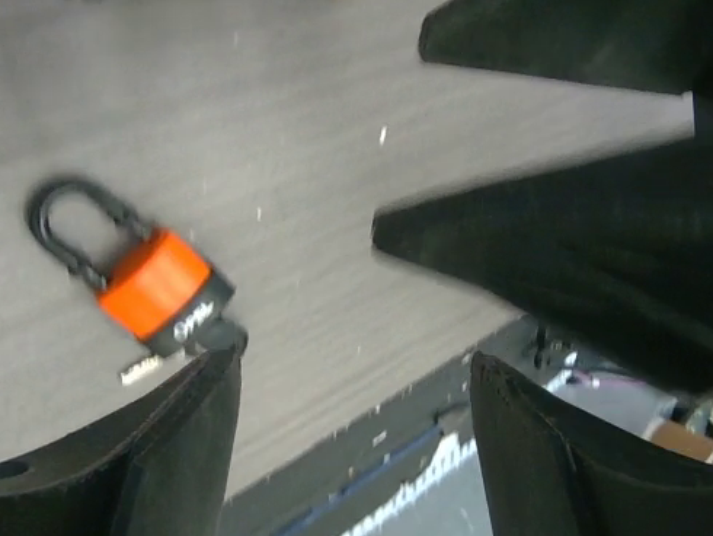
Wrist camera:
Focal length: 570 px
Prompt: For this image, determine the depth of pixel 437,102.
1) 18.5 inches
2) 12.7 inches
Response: 2

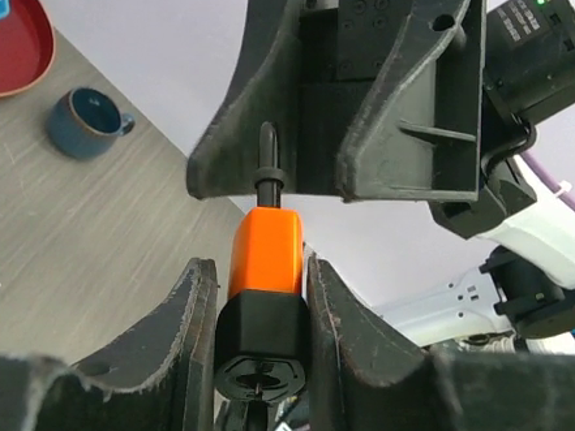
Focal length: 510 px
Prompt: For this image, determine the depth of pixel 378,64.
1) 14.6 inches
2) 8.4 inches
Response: 2

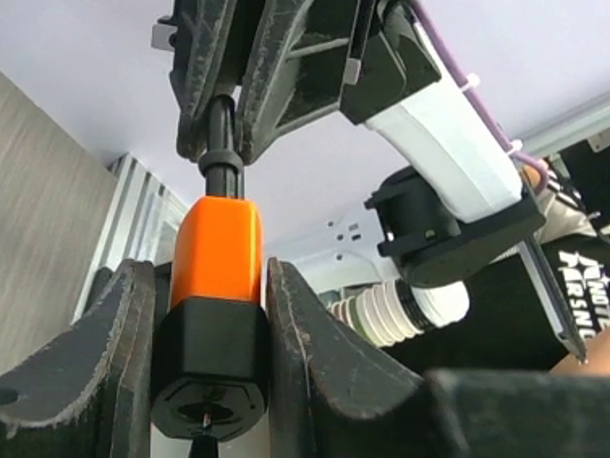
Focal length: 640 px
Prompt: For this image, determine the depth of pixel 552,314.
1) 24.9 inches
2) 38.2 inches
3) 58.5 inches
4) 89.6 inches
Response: 2

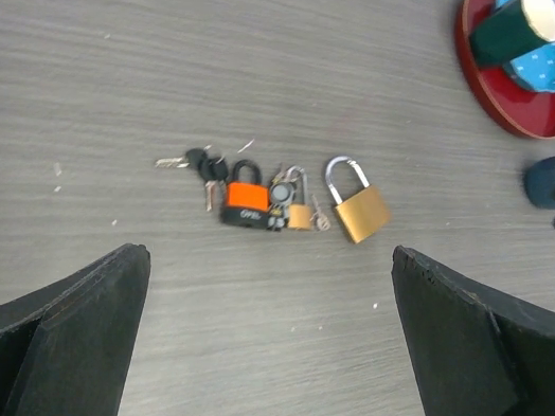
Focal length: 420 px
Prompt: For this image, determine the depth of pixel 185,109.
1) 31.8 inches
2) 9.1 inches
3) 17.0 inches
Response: 3

